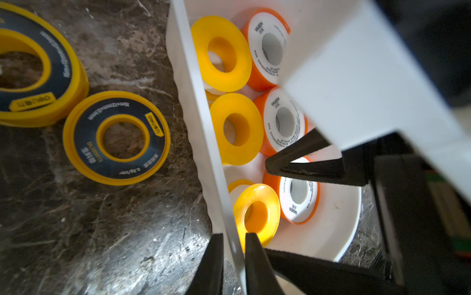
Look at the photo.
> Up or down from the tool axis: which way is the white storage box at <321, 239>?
Down.
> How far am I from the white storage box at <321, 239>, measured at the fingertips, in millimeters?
~118 millimeters.
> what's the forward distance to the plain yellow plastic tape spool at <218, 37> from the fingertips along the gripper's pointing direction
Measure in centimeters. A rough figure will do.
~10 centimeters.
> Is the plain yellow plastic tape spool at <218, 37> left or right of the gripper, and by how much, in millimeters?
Left: 13 millimeters.
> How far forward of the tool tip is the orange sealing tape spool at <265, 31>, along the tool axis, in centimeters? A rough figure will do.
~14 centimeters.
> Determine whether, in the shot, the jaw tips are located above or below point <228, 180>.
Below.
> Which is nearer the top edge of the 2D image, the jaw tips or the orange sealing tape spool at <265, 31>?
The orange sealing tape spool at <265, 31>.
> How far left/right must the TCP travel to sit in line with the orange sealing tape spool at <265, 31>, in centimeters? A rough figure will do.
Right: 3 centimeters.
